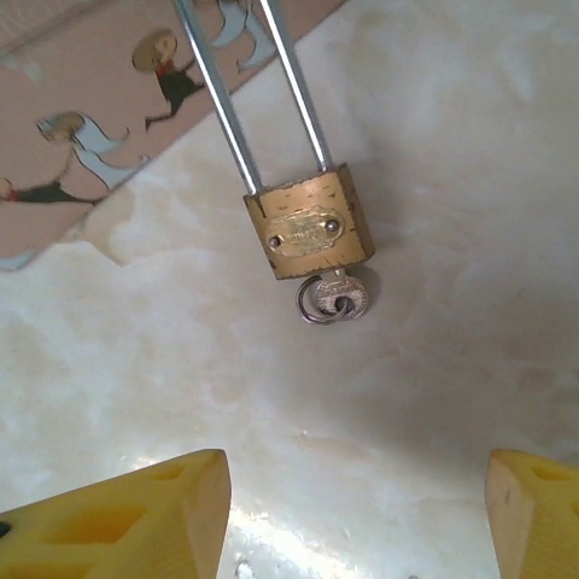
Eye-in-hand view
Operator: If someone viewed this photo upside down, would the key @ column 334, row 296 look lower than the shackle @ column 224, row 115 to them?
Robot: No
Operator: To widen the gap between the key @ column 334, row 296 and the shackle @ column 224, row 115, which way in the picture should the key @ column 334, row 296 be slid, right or left?
Robot: Right
Operator: If a crop box centered on the shackle @ column 224, row 115 were slid until it was centered on the key @ column 334, row 296, would it slide right or left?
Robot: Right
Operator: Suppose a haze effect is added that grows stronger toward the top of the picture; which of the padlock @ column 310, row 223 or the shackle @ column 224, row 115 looks hazier?
Robot: The shackle
